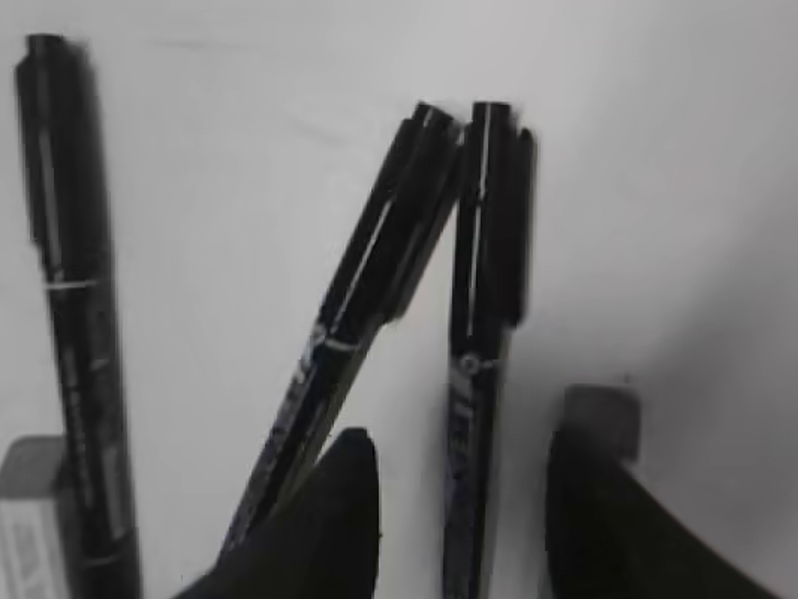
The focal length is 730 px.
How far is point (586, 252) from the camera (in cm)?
14.1
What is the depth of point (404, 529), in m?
0.16
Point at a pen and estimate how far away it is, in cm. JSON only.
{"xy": [406, 210], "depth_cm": 13.6}
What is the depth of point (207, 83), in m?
0.15
